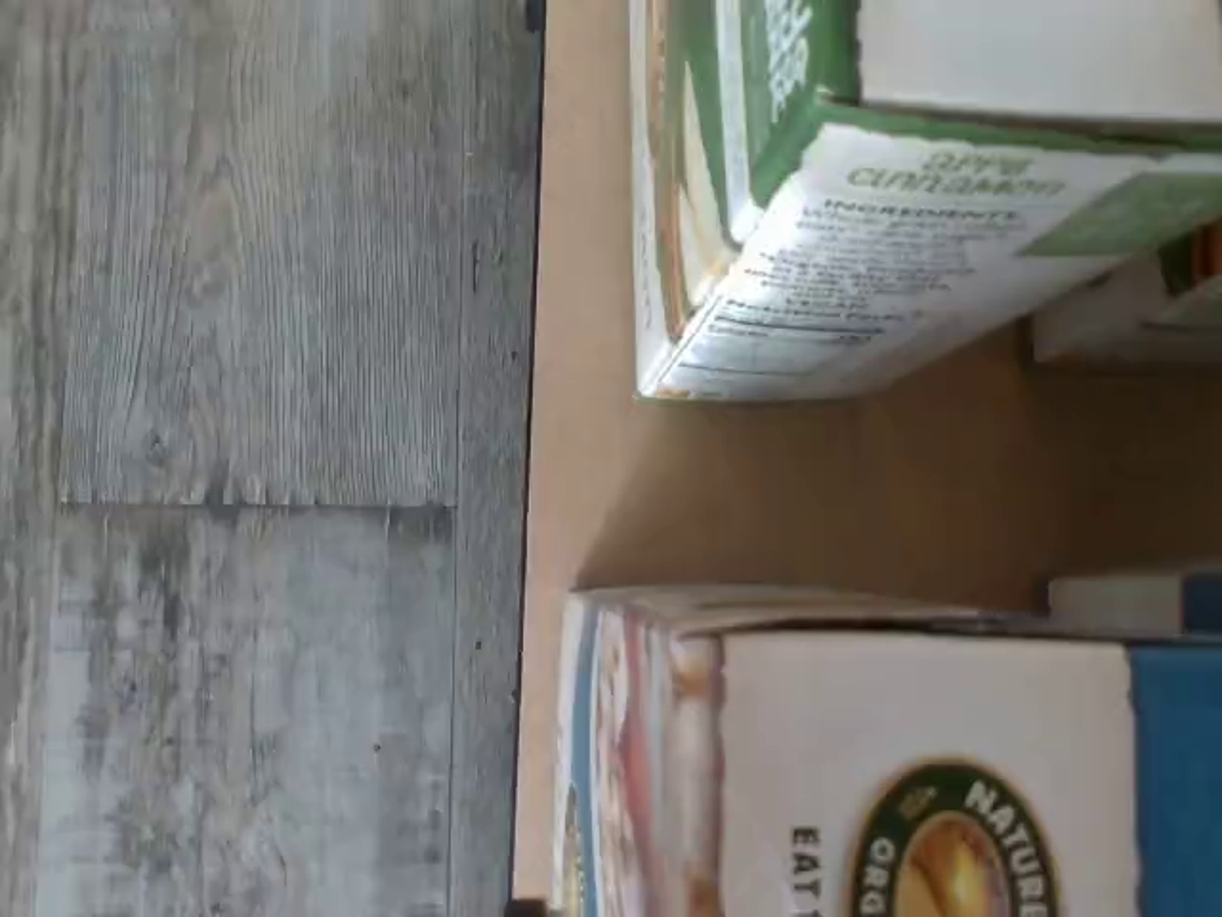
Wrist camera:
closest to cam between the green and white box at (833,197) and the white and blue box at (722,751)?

white and blue box

